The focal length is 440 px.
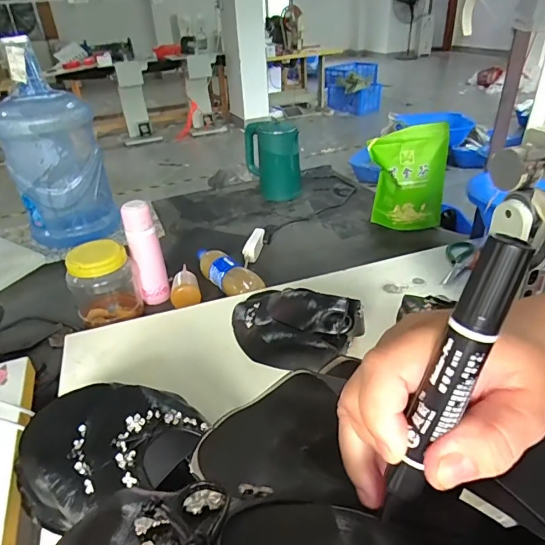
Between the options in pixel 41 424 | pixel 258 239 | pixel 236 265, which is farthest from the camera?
pixel 258 239

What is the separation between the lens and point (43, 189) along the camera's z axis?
1081 millimetres

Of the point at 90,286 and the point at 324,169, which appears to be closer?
the point at 90,286

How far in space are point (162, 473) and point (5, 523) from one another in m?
0.21

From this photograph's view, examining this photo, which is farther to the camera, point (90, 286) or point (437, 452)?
point (90, 286)

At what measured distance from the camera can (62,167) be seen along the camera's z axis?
3.533ft

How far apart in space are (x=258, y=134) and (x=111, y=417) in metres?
1.02

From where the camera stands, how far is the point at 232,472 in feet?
0.87

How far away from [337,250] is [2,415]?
81.4 cm

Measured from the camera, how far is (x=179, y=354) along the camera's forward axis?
748mm

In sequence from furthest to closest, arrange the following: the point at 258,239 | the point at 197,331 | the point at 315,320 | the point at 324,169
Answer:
the point at 324,169 > the point at 258,239 > the point at 197,331 > the point at 315,320

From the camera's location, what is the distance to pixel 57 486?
0.48 metres

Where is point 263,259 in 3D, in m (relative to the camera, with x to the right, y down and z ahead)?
(-0.022, -0.033, 1.107)

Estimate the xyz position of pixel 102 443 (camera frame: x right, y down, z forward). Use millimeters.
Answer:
(-193, 194, 496)

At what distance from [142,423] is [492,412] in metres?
0.43

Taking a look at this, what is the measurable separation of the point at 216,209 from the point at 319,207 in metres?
0.33

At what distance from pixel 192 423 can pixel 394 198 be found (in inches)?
33.87

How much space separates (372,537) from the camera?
0.662 feet

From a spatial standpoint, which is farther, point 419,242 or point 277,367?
point 419,242

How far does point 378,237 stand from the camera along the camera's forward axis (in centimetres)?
119.6

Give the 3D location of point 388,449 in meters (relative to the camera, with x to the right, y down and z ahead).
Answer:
(0.046, 0.070, 0.172)

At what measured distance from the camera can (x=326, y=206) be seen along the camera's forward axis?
136.3 cm

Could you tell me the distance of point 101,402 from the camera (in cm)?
54.2
